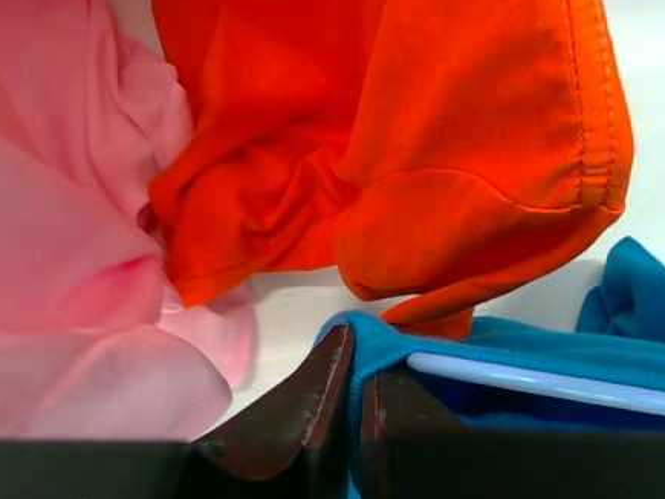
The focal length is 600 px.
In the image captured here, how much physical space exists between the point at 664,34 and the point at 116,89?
461 millimetres

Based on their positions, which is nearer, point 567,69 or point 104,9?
point 567,69

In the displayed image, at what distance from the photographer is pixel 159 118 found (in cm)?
42.4

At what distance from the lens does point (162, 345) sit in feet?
0.763

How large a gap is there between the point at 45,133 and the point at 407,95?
0.278m

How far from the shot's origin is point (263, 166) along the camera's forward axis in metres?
0.384

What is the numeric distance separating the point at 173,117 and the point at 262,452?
37.6 cm

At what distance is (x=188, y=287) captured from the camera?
0.374m

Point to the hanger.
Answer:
(632, 394)

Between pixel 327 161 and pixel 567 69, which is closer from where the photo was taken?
pixel 567 69

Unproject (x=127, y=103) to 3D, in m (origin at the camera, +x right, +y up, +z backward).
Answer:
(-0.141, 0.101, -0.429)

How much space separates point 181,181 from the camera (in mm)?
372

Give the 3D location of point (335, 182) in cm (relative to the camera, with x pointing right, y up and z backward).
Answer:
(0.3, 4.3, -39.1)

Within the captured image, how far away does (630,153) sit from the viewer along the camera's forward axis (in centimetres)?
15.7

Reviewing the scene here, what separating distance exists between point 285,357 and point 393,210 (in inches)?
7.31

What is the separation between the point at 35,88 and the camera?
0.413m

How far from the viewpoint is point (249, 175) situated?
379 mm
